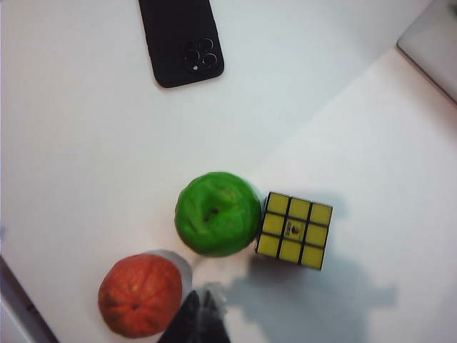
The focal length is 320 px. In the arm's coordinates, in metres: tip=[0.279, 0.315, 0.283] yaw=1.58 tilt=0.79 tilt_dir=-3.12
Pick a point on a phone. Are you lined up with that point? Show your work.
Phone: pixel (180, 26)
Where the gripper would land if it went straight down: (230, 263)
Gap right in the picture ≈ -0.063 m
Gap up in the picture ≈ 0.261 m
Picture right, in the arm's axes = (cos(yaw), sin(yaw)) = (cos(1.58), sin(1.58)) = (-0.009, 1.000)
Picture up, in the arm's axes = (-sin(yaw), cos(yaw)) = (-1.000, -0.009)
Move = gap right * picture right + gap up * picture up = -0.063 * (-0.009, 1.000) + 0.261 * (-1.000, -0.009) = (-0.260, -0.065) m
Goal = tip + move = (0.279, 0.315) + (-0.260, -0.065) = (0.019, 0.250) m
Distance to move = sqrt((-0.260)^2 + (-0.065)^2) = 0.268 m
Lined up (within 0.02 m)? 0.268 >= 0.02, so no
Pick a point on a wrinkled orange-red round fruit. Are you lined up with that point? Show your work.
Wrinkled orange-red round fruit: pixel (140, 292)
Where the gripper would land if it went straight down: (230, 263)
Gap right in the picture ≈ -0.071 m
Gap up in the picture ≈ -0.021 m
Picture right, in the arm's axes = (cos(yaw), sin(yaw)) = (cos(1.58), sin(1.58)) = (-0.009, 1.000)
Picture up, in the arm's axes = (-sin(yaw), cos(yaw)) = (-1.000, -0.009)
Move = gap right * picture right + gap up * picture up = -0.071 * (-0.009, 1.000) + (-0.021) * (-1.000, -0.009) = (0.022, -0.071) m
Goal = tip + move = (0.279, 0.315) + (0.022, -0.071) = (0.301, 0.244) m
Distance to move = sqrt(0.022^2 + (-0.071)^2) = 0.074 m
Lined up (within 0.02 m)? 0.074 >= 0.02, so no
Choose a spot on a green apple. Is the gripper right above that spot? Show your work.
Green apple: pixel (218, 207)
Where the gripper would land if it went straight down: (230, 263)
Gap right in the picture ≈ -0.010 m
Gap up in the picture ≈ 0.049 m
Picture right, in the arm's axes = (cos(yaw), sin(yaw)) = (cos(1.58), sin(1.58)) = (-0.009, 1.000)
Picture up, in the arm's axes = (-sin(yaw), cos(yaw)) = (-1.000, -0.009)
Move = gap right * picture right + gap up * picture up = -0.010 * (-0.009, 1.000) + 0.049 * (-1.000, -0.009) = (-0.049, -0.010) m
Goal = tip + move = (0.279, 0.315) + (-0.049, -0.010) = (0.230, 0.305) m
Distance to move = sqrt((-0.049)^2 + (-0.010)^2) = 0.050 m
Lined up (within 0.02 m)? 0.050 >= 0.02, so no
